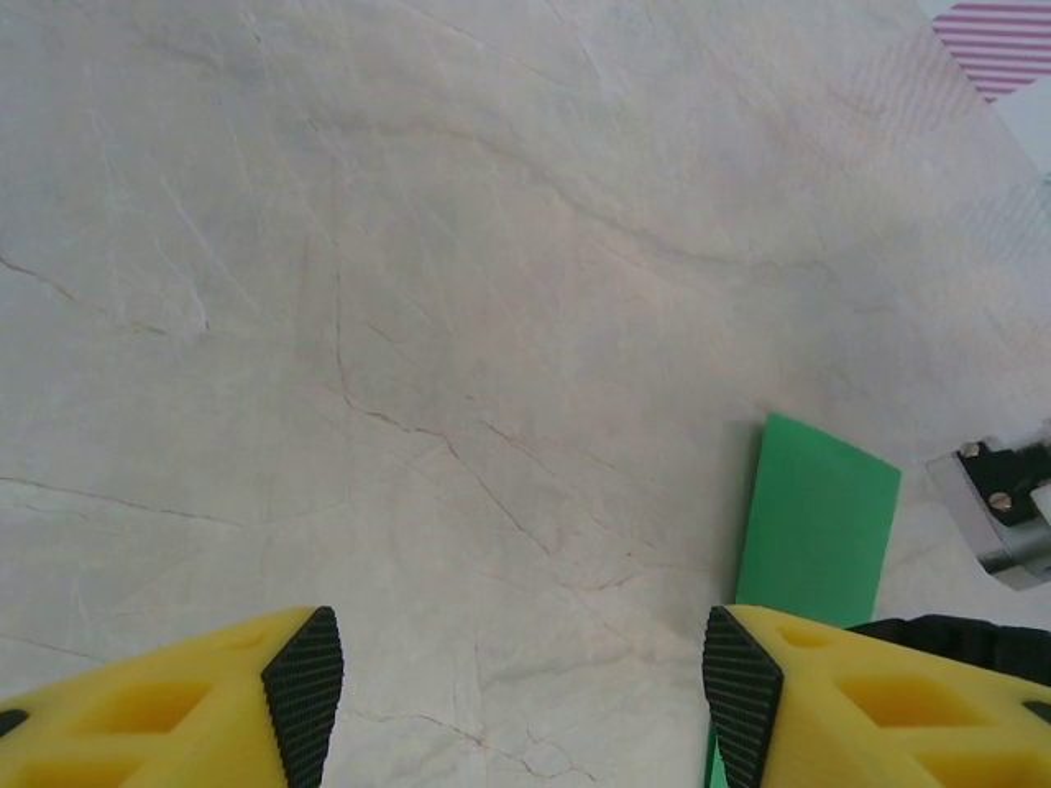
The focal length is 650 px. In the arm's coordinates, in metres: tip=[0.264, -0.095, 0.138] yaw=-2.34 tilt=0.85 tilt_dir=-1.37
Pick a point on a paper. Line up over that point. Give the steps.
Paper: pixel (816, 526)
Going straight down, the gripper lands at: (300, 587)
Error right in the picture: about 0.245 m
Error up in the picture: about 0.017 m
Picture right, in the arm's axes = (cos(yaw), sin(yaw)) = (cos(-2.34), sin(-2.34)) = (-0.696, -0.718)
Picture up, in the arm's axes = (-sin(yaw), cos(yaw)) = (0.718, -0.696)
Move = error right * picture right + error up * picture up = 0.245 * (-0.696, -0.718) + 0.017 * (0.718, -0.696) = (-0.158, -0.188) m
Target = tip + move = (0.264, -0.095) + (-0.158, -0.188) = (0.106, -0.283) m
Distance to move = sqrt((-0.158)^2 + (-0.188)^2) = 0.246 m
Lined up before moving (within 0.02 m)? 0.246 >= 0.02, so no
